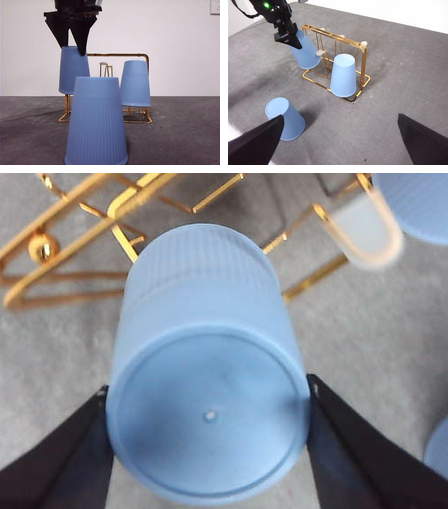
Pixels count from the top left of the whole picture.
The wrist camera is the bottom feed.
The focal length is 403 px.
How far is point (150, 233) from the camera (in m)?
0.299
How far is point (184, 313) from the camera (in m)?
0.104
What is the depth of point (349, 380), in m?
0.284
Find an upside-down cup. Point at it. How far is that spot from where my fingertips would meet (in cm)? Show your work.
Where the fingertips would meet: at (214, 393), depth ~ 12.3 cm
Upside-down cup: at (209, 407), depth ~ 10.8 cm
Ahead = object depth - fingertip depth = 10.8 - 12.3 = -1.5 cm
Right of the fingertips ~ -0.1 cm
Down from the fingertips ~ 0.0 cm
Total distance = sqrt(ahead**2 + right**2 + down**2) = sqrt((-1.5)**2 + (-0.1)**2 + 0.0**2) = 1.5 cm
